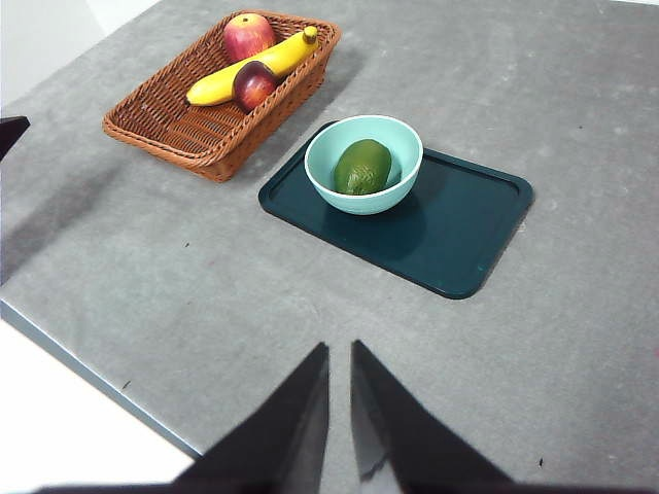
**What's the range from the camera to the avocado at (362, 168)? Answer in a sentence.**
It's 46.7 centimeters away.

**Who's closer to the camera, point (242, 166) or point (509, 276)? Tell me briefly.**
Should be point (509, 276).

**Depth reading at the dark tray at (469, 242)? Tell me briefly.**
Roughly 45.2 centimeters from the viewpoint.

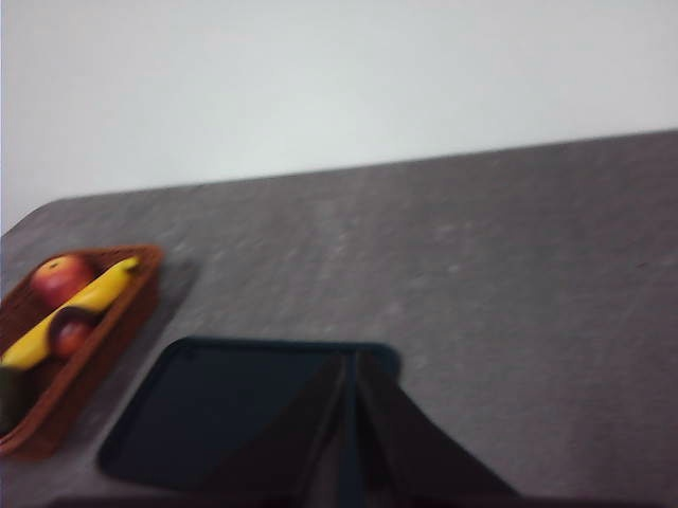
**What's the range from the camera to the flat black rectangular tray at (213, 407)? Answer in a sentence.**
It's 46.0 centimeters away.

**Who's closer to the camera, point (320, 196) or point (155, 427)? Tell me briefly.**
Should be point (155, 427).

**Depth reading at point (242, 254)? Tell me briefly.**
Roughly 66.5 centimeters from the viewpoint.

